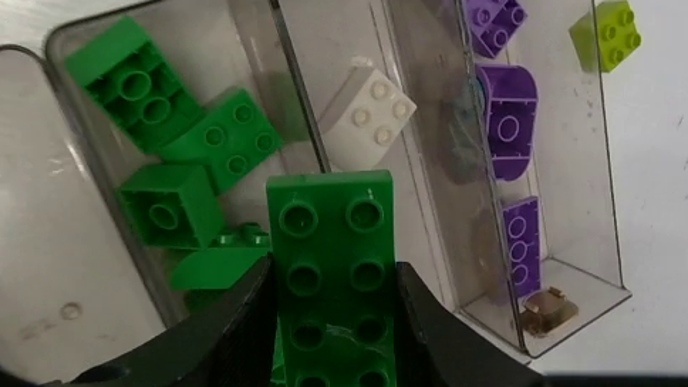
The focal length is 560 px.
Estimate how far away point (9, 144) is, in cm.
22.4
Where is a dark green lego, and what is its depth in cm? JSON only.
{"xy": [121, 67], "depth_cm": 20.9}
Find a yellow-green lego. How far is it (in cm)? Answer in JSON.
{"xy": [617, 39], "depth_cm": 33.6}
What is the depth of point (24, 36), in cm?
21.8
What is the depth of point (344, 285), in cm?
14.1
